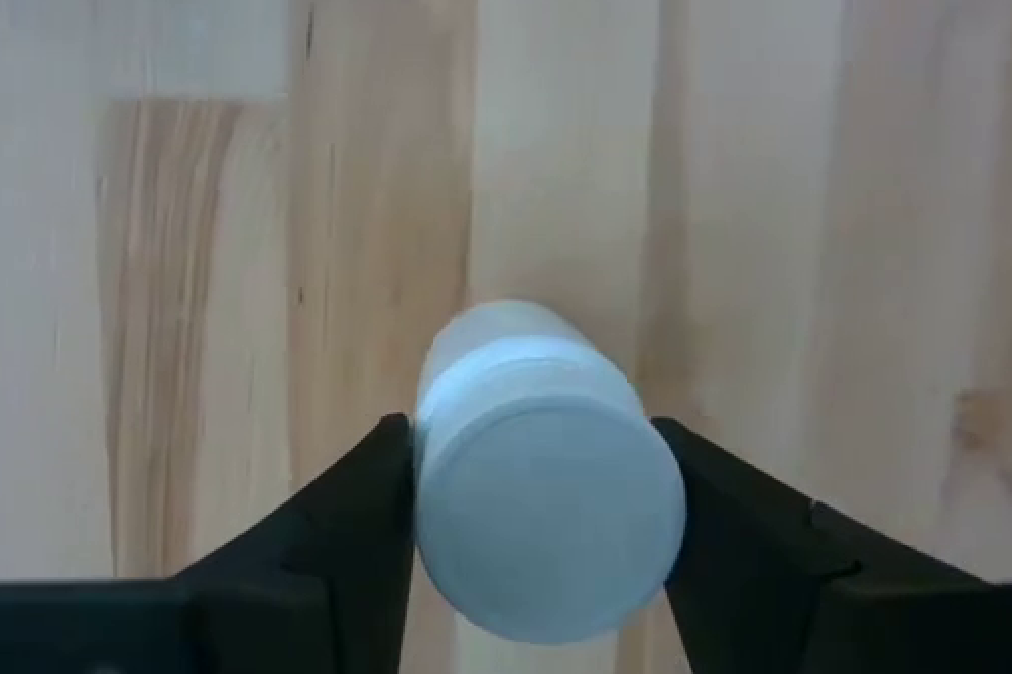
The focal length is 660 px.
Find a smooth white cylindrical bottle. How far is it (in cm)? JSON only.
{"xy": [545, 487], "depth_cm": 8.4}
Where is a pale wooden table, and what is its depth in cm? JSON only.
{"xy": [65, 267], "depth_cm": 15.2}
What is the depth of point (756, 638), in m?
0.069
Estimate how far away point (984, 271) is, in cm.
17.5
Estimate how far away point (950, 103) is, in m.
0.167
